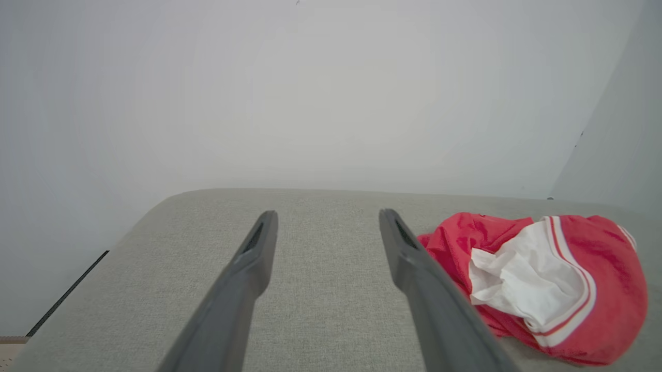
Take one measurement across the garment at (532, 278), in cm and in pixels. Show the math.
Physical size ≈ 12.5 cm
Opposite edges: (531, 347), (534, 222)
Size in the image = √((534 − 531)² + (347 − 222)²) = 125 px
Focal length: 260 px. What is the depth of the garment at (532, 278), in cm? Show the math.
Depth = focal length × physical size / size in the image = 260 × 12.5 / 125 = 26.0 cm
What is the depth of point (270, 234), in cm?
9.5
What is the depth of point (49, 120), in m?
0.54
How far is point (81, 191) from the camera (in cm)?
63.5
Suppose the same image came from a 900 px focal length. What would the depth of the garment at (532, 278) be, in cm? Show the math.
Depth = focal length × physical size / size in the image = 900 × 12.5 / 125 = 90.0 cm
